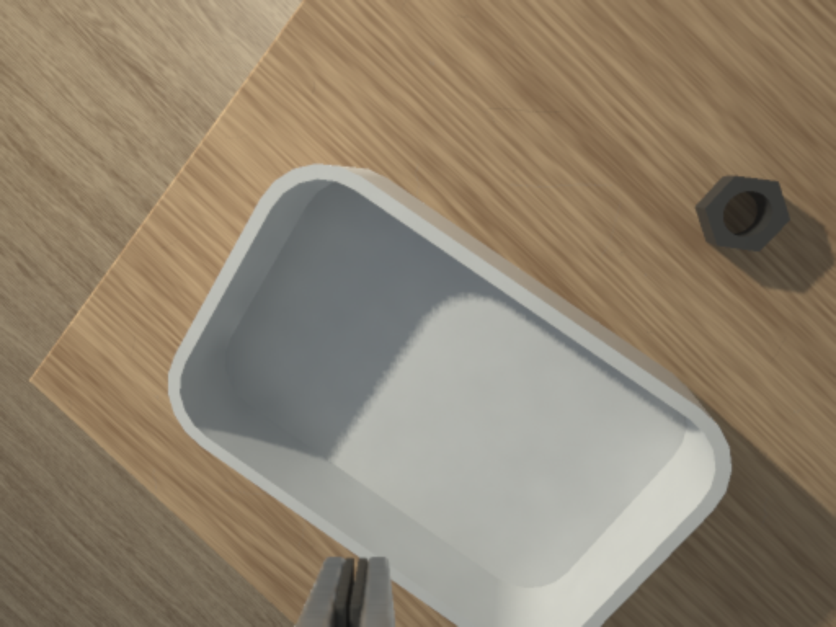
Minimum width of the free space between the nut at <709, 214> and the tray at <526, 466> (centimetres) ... 6.2 cm
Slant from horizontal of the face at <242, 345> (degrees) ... 0 degrees
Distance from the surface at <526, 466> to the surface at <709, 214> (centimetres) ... 16.1 cm
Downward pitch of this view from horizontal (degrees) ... 74 degrees
